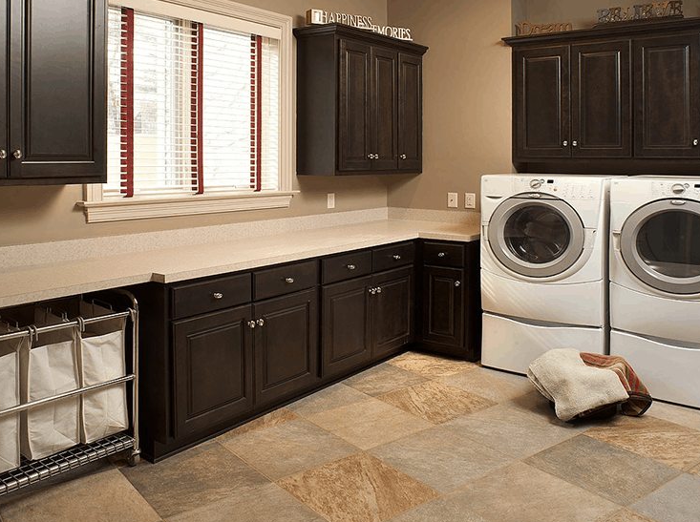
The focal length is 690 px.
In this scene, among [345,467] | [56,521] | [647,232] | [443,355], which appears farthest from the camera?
[443,355]

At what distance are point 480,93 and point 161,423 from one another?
10.4ft

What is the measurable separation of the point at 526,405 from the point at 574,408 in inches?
15.6

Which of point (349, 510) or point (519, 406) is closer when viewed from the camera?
point (349, 510)

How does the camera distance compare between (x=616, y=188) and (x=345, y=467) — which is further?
(x=616, y=188)

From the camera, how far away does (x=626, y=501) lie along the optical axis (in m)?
2.73

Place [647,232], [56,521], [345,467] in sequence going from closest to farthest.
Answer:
[56,521] < [345,467] < [647,232]

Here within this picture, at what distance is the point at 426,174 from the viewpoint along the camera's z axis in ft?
17.2

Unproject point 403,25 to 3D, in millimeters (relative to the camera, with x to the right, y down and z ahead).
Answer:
(405, -1785, 5240)

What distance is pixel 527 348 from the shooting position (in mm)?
4268

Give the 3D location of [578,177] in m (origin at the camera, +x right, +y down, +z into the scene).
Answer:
(1.31, -0.48, 3.99)

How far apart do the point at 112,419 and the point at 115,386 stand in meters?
0.14

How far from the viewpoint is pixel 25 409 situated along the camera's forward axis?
263 centimetres

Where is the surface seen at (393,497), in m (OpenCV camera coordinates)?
(0.18, 0.94, 2.76)

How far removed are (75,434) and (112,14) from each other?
2.04 m

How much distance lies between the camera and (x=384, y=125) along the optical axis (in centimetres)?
478

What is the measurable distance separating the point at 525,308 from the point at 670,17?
1.90 metres

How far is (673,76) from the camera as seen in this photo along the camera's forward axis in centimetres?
405

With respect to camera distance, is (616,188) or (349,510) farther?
(616,188)

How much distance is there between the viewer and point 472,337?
4564 millimetres

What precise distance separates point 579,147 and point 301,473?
2.75m

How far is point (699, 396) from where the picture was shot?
370cm

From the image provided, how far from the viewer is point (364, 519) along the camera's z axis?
2.60m
